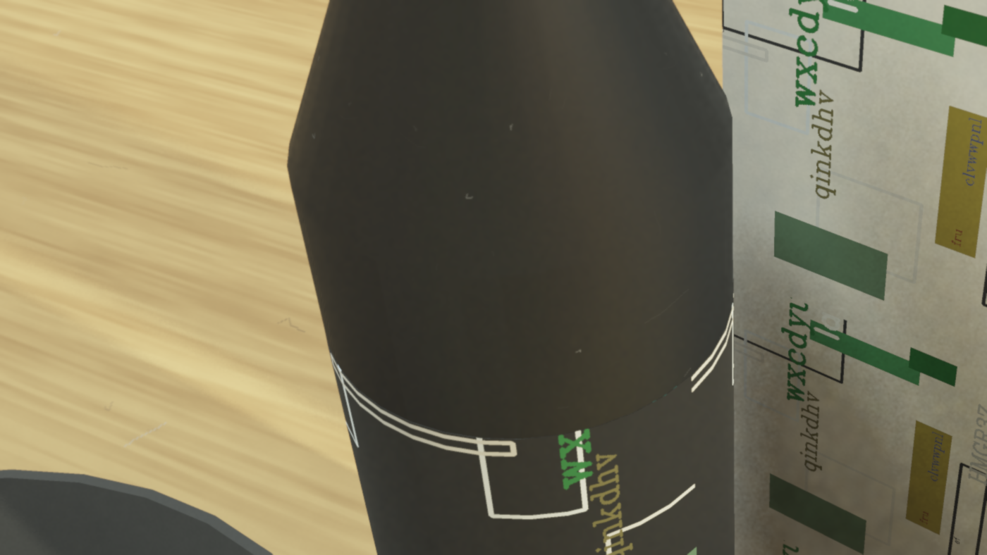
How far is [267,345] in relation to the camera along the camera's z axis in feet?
1.669

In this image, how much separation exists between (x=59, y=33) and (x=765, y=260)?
1.462 feet

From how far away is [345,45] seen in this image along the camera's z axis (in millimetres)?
237

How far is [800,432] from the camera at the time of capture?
1.142ft

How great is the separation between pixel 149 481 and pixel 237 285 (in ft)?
0.296

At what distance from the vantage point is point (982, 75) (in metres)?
0.262

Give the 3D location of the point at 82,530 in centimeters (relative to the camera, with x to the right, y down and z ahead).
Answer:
(-10.9, 6.7, 41.0)

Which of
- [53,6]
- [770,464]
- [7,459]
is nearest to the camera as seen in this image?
[770,464]

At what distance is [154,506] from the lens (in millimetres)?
400

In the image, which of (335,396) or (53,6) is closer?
(335,396)

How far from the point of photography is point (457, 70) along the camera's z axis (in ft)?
0.742

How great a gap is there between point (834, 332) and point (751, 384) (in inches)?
1.30

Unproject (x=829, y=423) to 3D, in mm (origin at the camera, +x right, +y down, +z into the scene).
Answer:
(74, 32, 340)

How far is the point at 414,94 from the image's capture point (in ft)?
0.753

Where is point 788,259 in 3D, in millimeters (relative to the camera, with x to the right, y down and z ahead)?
(61, -4, 319)

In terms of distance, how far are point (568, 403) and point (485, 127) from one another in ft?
0.169

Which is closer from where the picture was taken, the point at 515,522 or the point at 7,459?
the point at 515,522

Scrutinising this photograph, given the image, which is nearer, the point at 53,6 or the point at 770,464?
the point at 770,464

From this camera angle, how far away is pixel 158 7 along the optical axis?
2.257ft

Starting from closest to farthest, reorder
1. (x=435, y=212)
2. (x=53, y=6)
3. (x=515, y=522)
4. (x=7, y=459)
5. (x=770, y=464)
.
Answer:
(x=435, y=212), (x=515, y=522), (x=770, y=464), (x=7, y=459), (x=53, y=6)

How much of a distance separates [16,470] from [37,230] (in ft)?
0.579

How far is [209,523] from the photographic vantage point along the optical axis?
0.391 meters

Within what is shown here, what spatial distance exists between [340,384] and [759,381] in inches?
4.33
